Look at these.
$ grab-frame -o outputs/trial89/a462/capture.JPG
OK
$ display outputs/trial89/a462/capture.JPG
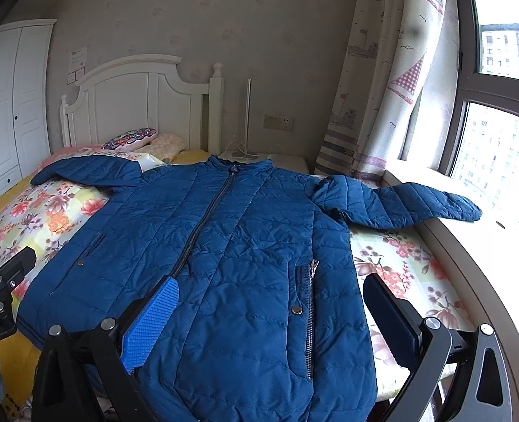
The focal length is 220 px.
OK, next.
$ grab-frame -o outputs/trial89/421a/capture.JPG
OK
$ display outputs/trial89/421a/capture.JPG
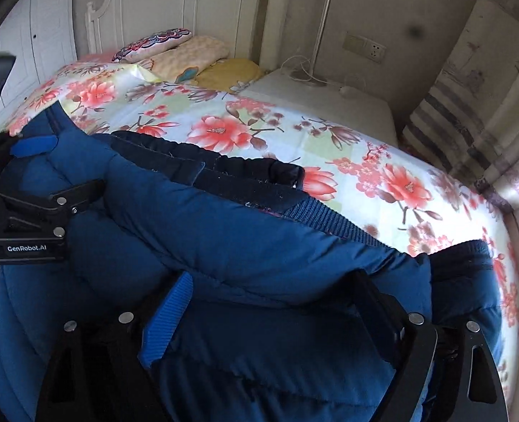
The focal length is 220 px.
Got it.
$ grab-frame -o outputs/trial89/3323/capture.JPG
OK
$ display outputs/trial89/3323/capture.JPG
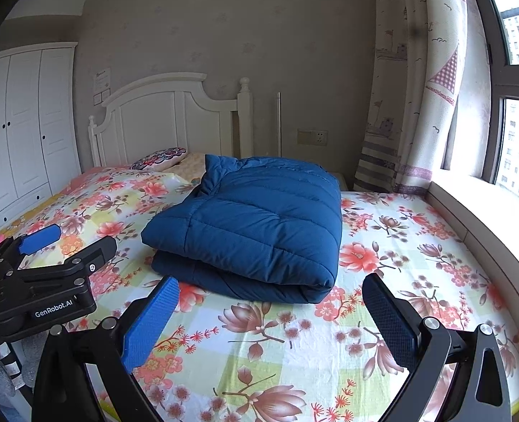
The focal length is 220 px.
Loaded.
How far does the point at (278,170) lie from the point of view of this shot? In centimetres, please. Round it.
about 34 centimeters

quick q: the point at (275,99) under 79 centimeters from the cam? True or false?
false

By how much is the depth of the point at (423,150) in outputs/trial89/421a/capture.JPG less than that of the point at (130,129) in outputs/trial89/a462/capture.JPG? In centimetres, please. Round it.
77 centimeters

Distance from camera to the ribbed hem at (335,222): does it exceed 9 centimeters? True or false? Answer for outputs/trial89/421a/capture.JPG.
true

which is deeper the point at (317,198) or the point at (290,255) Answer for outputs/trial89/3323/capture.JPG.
the point at (317,198)

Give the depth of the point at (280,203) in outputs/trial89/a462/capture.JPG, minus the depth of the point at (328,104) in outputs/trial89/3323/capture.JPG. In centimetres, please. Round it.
-57 centimeters

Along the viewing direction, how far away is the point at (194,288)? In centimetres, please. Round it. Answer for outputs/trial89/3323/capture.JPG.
about 26 centimeters

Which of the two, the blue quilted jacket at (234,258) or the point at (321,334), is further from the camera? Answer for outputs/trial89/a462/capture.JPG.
the blue quilted jacket at (234,258)

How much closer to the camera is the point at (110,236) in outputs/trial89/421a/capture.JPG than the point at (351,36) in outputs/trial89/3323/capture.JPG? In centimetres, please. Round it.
74 centimeters

